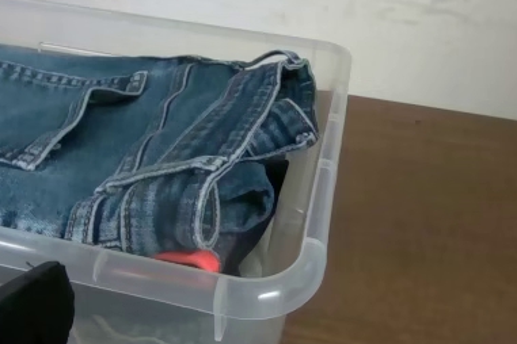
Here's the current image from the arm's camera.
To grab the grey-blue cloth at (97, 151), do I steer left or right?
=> Left
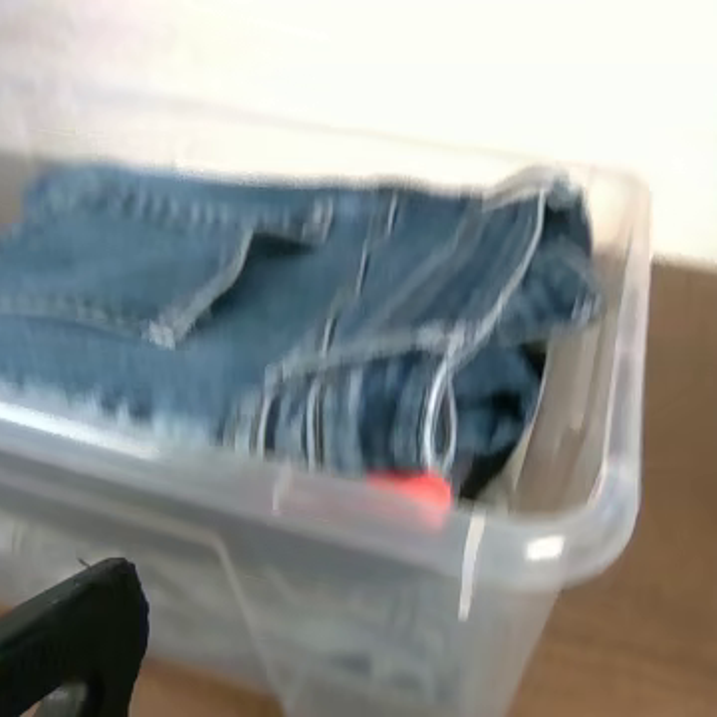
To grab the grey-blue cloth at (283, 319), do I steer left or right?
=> Left
